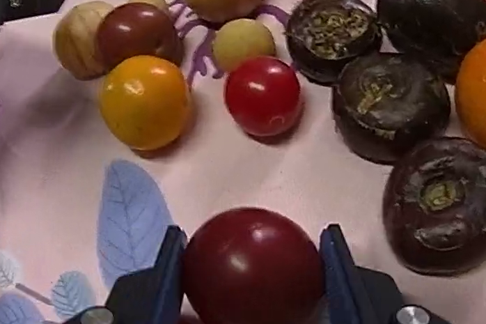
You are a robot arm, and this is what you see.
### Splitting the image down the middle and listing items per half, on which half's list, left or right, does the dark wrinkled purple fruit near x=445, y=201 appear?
right

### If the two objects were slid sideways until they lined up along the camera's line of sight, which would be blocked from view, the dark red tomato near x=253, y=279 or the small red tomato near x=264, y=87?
the small red tomato

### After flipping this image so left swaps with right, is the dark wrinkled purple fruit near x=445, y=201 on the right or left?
left

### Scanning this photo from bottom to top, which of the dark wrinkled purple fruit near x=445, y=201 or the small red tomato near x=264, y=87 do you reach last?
the small red tomato

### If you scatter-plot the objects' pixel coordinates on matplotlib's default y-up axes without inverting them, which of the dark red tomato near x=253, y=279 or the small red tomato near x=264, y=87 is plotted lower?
the small red tomato

